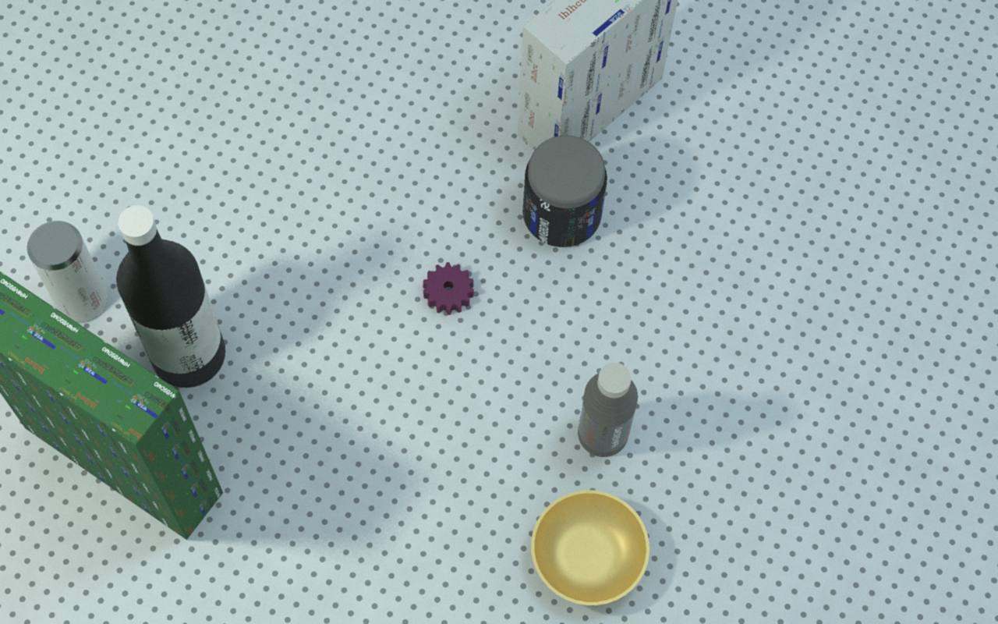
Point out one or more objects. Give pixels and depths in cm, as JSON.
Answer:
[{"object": "can", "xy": [67, 270], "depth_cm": 166.0}, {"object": "bowl", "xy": [590, 547], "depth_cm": 168.2}]

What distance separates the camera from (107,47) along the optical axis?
74.88 inches

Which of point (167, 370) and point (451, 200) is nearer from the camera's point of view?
point (167, 370)

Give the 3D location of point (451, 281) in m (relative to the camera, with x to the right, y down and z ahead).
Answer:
(-0.048, -0.032, 1.780)

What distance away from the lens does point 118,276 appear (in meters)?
1.579

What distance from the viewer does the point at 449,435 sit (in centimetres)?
173.0

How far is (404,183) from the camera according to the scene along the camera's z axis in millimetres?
1841

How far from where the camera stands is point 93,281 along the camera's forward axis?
1718mm

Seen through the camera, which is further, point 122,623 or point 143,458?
point 122,623

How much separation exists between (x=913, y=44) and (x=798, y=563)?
0.613 metres

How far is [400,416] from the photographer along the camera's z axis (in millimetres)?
1737

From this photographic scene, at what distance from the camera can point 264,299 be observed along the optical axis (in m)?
1.785

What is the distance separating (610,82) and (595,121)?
6.2cm

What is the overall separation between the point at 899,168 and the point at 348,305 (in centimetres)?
60.7

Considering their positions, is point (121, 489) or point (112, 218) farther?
point (112, 218)

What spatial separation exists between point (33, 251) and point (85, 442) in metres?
0.208

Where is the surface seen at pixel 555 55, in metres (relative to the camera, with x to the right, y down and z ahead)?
(0.054, -0.245, 1.659)

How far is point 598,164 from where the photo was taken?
1738mm
